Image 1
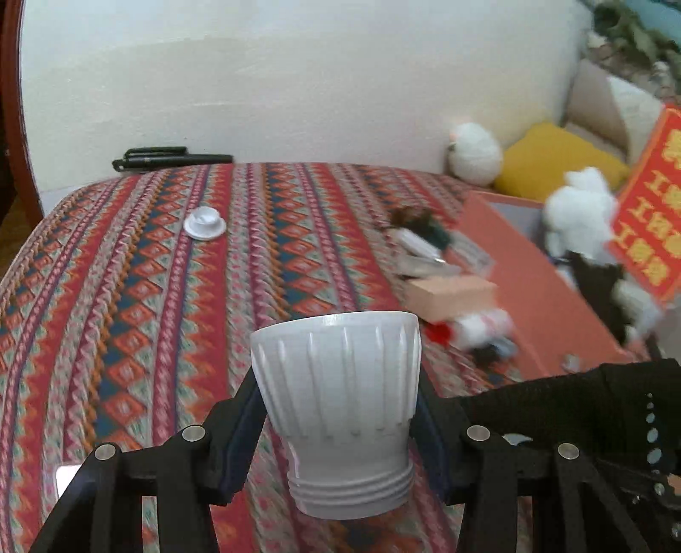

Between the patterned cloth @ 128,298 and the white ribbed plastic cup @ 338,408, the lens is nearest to the white ribbed plastic cup.
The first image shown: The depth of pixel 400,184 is 640 mm.
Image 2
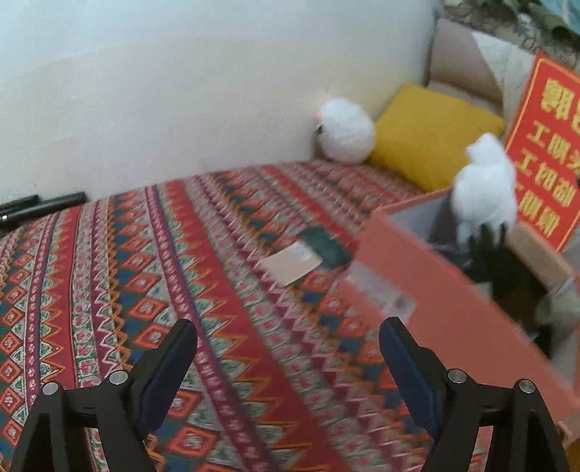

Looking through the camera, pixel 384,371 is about 234 mm away.
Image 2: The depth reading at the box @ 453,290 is 183 mm.
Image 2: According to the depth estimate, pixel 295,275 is 329 mm from the camera.
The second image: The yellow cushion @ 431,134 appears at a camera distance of 567 mm.
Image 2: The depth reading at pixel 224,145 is 571 mm.
